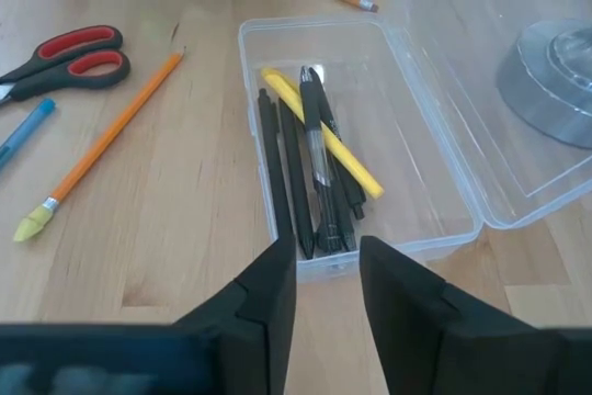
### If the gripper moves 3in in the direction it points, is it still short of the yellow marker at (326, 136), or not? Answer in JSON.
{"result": true}

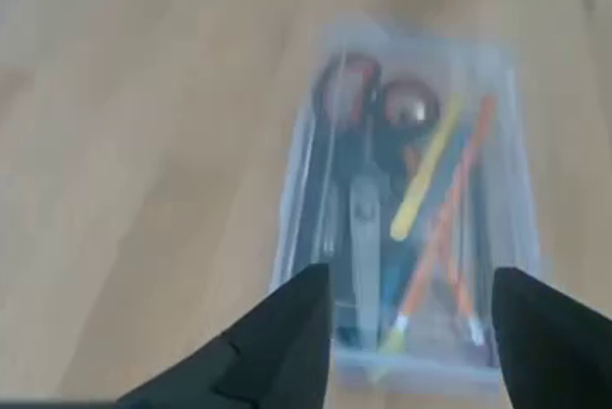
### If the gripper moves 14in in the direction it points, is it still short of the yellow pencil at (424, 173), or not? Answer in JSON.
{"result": false}

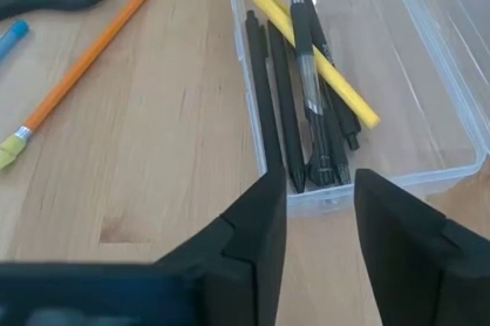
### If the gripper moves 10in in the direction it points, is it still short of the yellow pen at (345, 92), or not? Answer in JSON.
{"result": false}

